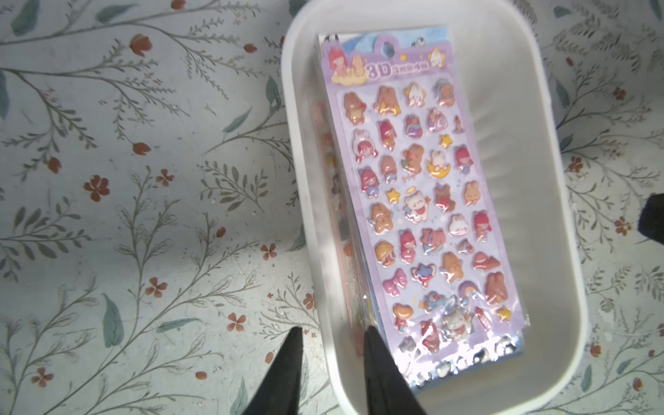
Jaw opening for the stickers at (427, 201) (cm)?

Approx. 9.5 centimetres.

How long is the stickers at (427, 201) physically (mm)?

Approx. 208 millimetres.

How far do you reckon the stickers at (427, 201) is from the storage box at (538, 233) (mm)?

Approx. 81 millimetres.

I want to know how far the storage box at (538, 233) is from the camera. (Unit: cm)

Approx. 15.6 centimetres.

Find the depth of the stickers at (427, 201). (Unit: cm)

Approx. 14.8 centimetres.

